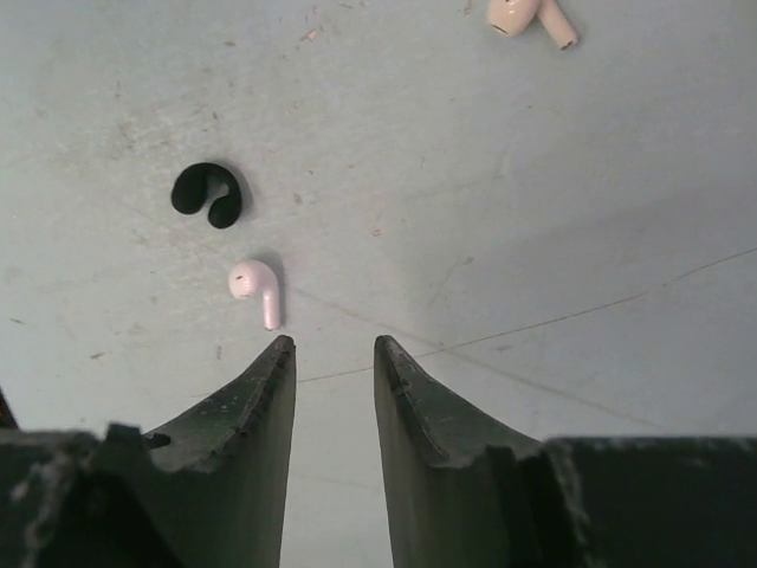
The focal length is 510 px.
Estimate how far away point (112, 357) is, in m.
0.23
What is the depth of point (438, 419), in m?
0.09
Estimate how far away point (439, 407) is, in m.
0.09
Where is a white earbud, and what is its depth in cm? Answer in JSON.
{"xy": [251, 277], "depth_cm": 20.5}
